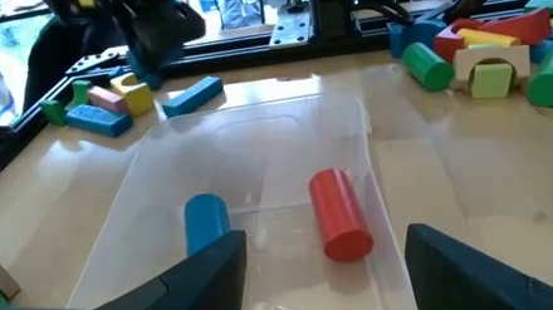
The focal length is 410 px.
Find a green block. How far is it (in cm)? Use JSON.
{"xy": [490, 74], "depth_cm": 36.6}
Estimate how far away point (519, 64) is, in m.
0.364
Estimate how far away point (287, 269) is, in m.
0.258
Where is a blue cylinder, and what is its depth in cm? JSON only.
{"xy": [205, 207], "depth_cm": 26.9}
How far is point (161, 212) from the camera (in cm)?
32.6
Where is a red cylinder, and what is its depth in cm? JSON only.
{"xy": [348, 241], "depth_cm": 23.7}
